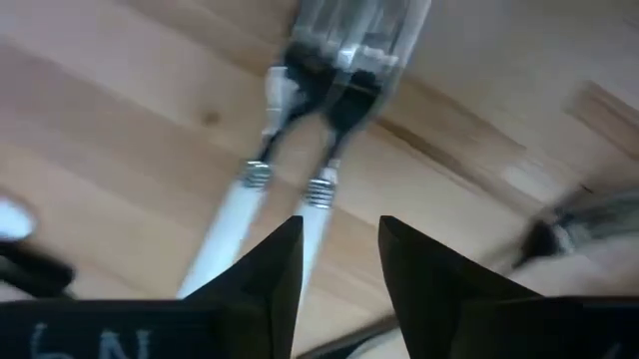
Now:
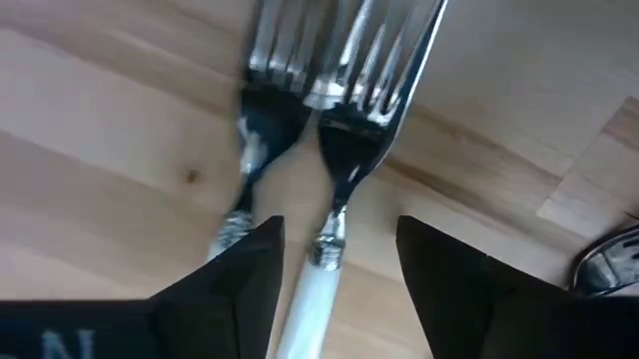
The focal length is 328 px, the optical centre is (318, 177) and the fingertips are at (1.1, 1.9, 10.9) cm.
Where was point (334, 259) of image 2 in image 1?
[327, 201]
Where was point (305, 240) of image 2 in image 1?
[301, 183]
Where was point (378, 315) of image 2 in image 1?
[357, 256]
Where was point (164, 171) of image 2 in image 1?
[188, 111]
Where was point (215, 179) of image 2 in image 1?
[230, 123]
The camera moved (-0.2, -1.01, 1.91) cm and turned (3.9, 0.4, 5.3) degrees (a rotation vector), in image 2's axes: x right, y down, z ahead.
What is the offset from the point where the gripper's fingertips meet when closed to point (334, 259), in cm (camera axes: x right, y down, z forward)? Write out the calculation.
In image 1: (327, 201)
Lens distortion: small
Corrected for the turn = (327, 201) rotated by (-3.9, -0.4, -5.3) degrees = (328, 223)
Parallax in y = 223 − 259 = -36 px
Pixels from centre = 223 − 177 = 46 px
Depth = (focal length × move down − pixels from centre × move ahead) ÷ parallax = (328 × (-1.01) − 46 × 1.91) ÷ (-36) = (-331.28 − 87.86) ÷ (-36) = -419.14 ÷ (-36) = 11.6 cm
Right of the camera = (x − centre x) × depth ÷ focal length = (334 − 318) × 11.6 ÷ 328 = 0.6 cm
Down from the camera = (y − centre y) × depth ÷ focal length = (259 − 177) × 11.6 ÷ 328 = 2.9 cm
Offset = (right, down, depth) − fingertips = (0.6, 2.9, 11.6) − (1.1, 1.9, 10.9) = (-0.5, 1.0, 0.7) cm
Between the fingers? maybe
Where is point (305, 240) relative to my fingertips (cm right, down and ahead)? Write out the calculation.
In image 1: (301, 183)
Lens distortion: small
Corrected for the turn = (301, 183) rotated by (-3.9, -0.4, -5.3) degrees = (300, 207)
Parallax in y = 207 − 240 = -33 px
Pixels from centre = 207 − 177 = 30 px
Depth = (focal length × move down − pixels from centre × move ahead) ÷ parallax = (328 × (-1.01) − 30 × 1.91) ÷ (-33) = (-331.28 − 57.3) ÷ (-33) = -388.58 ÷ (-33) = 11.8 cm
Right of the camera = (x − centre x) × depth ÷ focal length = (305 − 318) × 11.8 ÷ 328 = -0.5 cm
Down from the camera = (y − centre y) × depth ÷ focal length = (240 − 177) × 11.8 ÷ 328 = 2.3 cm
Offset = (right, down, depth) − fingertips = (-0.5, 2.3, 11.8) − (1.1, 1.9, 10.9) = (-1.6, 0.4, 0.9) cm
Between the fingers? maybe
